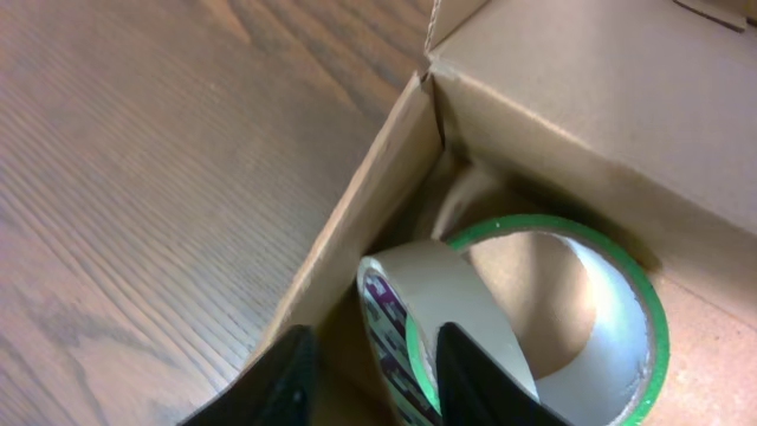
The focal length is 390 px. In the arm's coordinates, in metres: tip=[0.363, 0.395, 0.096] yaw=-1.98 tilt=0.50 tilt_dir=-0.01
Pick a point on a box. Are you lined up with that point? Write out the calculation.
Box: at (582, 98)
Where the gripper would land: (399, 313)
Offset right in the picture: about 0.051 m
Offset up in the picture: about 0.065 m
Picture right, in the arm's axes = (cos(yaw), sin(yaw)) = (cos(-1.98), sin(-1.98)) = (-0.398, -0.917)
Picture up, in the arm's axes = (-sin(yaw), cos(yaw)) = (0.917, -0.398)
Move = offset right * picture right + offset up * picture up = 0.051 * (-0.398, -0.917) + 0.065 * (0.917, -0.398) = (0.039, -0.073) m
New position = tip + move = (0.363, 0.395) + (0.039, -0.073) = (0.402, 0.322) m
Length of the move = sqrt(0.039^2 + (-0.073)^2) = 0.083 m
Lined up (within 0.02 m)? 0.083 >= 0.02, so no
